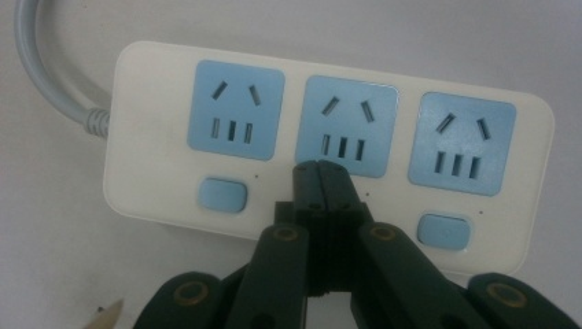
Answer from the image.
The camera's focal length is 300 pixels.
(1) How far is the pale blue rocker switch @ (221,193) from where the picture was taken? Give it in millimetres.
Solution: Somewhere near 113 millimetres.
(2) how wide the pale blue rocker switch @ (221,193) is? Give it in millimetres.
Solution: Best guess: 12 millimetres.
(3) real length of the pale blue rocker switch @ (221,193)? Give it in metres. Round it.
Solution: Best guess, 0.02 metres.
